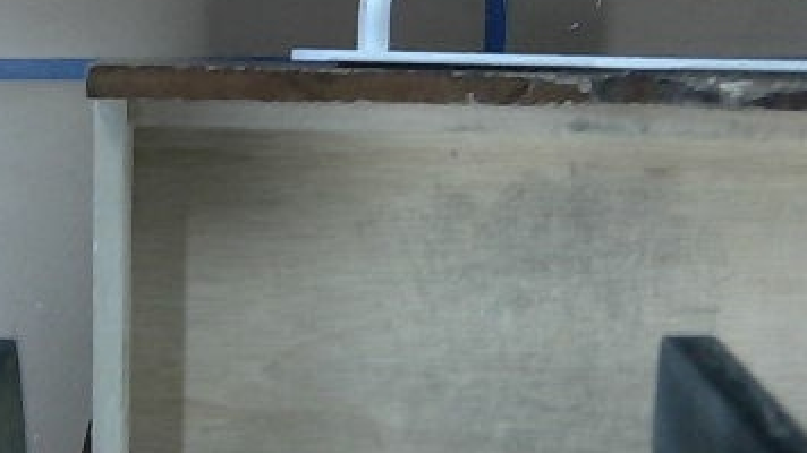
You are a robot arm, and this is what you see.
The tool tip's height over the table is 31 cm.
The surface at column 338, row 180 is 12 cm above the table.
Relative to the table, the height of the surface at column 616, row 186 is 12 cm.
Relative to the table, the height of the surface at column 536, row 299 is 12 cm.
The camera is 46 cm above the table.
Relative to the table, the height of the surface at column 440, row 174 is 12 cm.
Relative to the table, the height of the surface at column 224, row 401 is 12 cm.
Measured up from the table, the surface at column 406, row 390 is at 12 cm.
